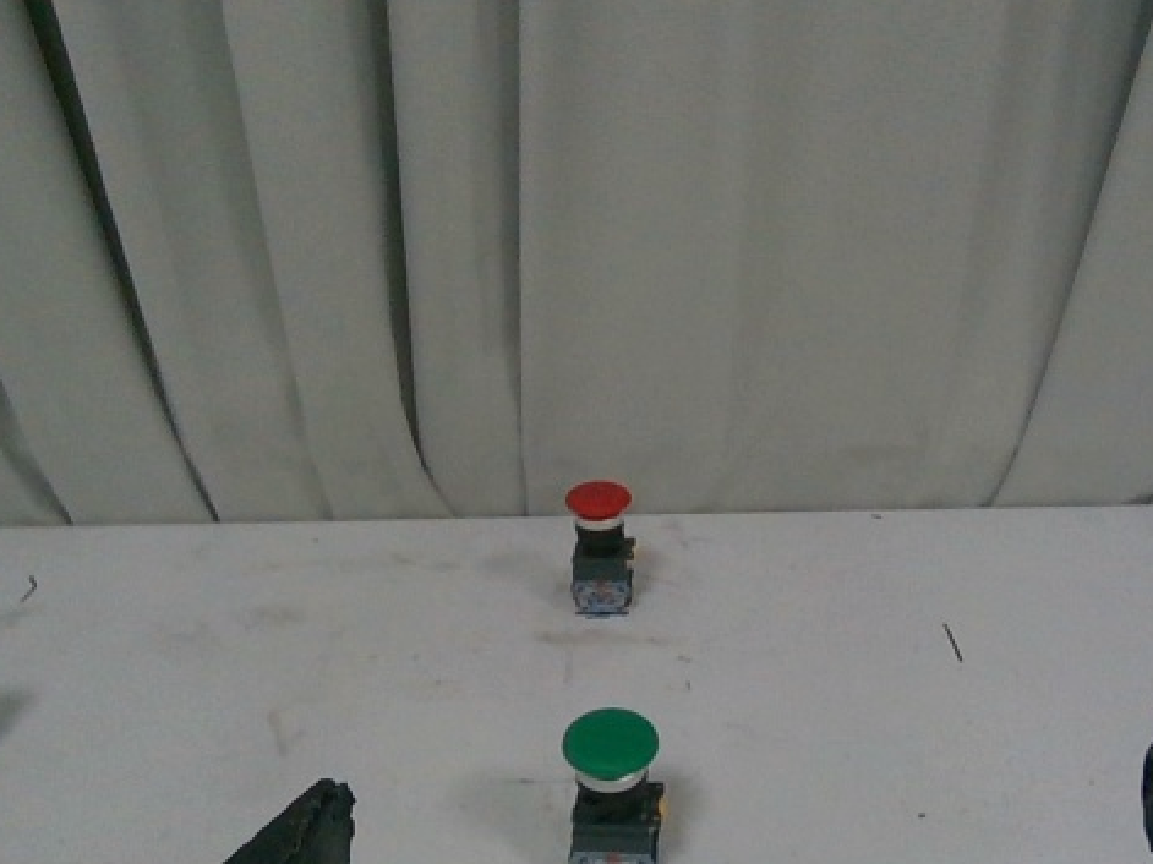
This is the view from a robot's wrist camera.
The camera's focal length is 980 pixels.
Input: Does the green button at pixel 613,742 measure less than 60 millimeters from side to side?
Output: Yes
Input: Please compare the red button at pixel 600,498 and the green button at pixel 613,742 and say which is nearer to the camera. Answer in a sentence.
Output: In the comparison between the red button at pixel 600,498 and the green button at pixel 613,742, the closer to the camera is the green button.
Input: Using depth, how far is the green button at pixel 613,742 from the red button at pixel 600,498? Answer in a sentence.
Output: In the real scene, the green button at pixel 613,742 and the red button at pixel 600,498 are separated by 218 millimeters, point to point.
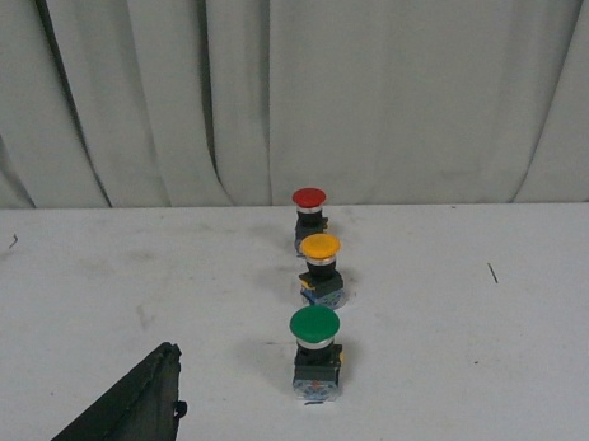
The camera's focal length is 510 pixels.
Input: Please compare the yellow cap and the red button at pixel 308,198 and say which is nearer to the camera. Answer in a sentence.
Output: In the comparison between the yellow cap and the red button at pixel 308,198, the closer to the camera is the yellow cap.
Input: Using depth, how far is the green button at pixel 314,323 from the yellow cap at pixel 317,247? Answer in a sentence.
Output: In the real scene, the green button at pixel 314,323 and the yellow cap at pixel 317,247 are separated by 113 millimeters, point to point.
